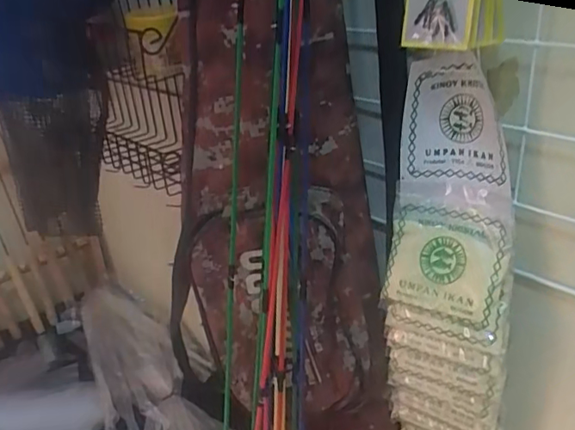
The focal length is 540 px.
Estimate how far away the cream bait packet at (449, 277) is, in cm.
43.3
